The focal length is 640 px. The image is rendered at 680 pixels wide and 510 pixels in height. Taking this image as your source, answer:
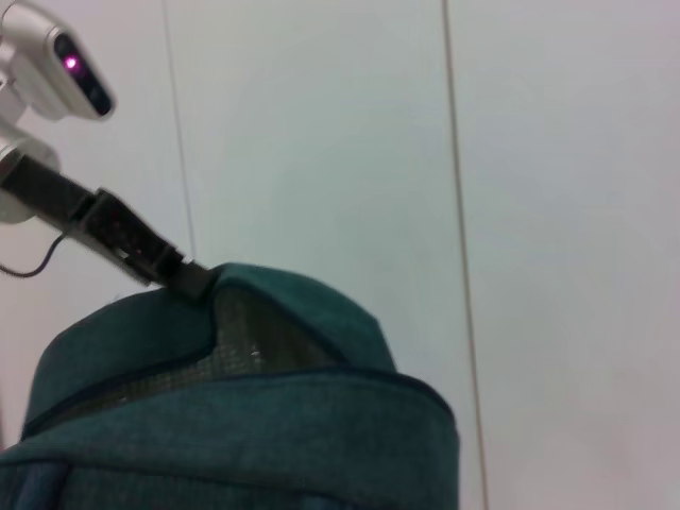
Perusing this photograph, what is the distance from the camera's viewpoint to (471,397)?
1.606 ft

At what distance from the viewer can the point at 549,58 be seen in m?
0.418

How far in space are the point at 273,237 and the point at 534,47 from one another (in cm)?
29.9

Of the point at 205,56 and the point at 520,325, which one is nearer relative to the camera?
the point at 520,325

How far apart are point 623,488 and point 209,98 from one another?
50.5 cm

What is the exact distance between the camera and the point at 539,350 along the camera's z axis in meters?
0.447

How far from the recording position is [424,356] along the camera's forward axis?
1.686 feet

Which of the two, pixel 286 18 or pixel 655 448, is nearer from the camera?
pixel 655 448

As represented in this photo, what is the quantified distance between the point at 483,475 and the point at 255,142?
359 mm

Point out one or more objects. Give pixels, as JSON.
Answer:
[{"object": "bag", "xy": [245, 426]}]

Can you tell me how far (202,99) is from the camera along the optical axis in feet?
2.186

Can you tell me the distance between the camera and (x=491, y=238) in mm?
461

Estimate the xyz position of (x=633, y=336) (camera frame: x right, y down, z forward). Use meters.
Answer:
(0.178, 0.049, 0.404)

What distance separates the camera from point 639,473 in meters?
0.413

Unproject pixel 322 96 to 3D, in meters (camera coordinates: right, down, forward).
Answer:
(-0.021, -0.138, 0.552)

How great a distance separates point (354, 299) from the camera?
557 millimetres

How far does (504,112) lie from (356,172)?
0.461 ft
